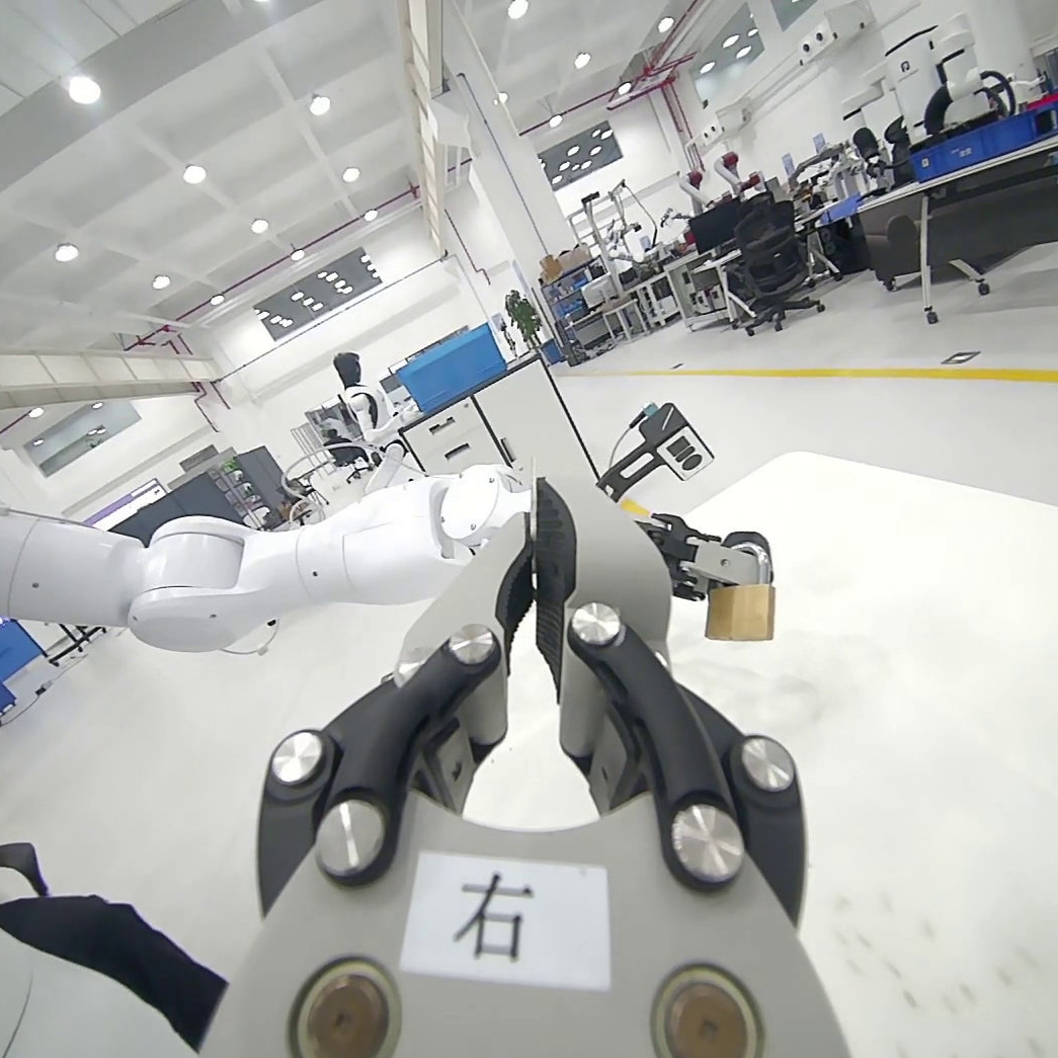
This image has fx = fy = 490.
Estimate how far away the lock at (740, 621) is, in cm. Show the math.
True size ≈ 3.6 cm
Endpoints: (740, 585), (740, 641)
Size in pixels = 641 - 585 = 56 px
Depth = focal length * true size / size in pixels = 490 * 3.6 / 56 = 31.5 cm
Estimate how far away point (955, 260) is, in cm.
262.4
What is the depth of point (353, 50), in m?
3.928
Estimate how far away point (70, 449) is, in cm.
572.5
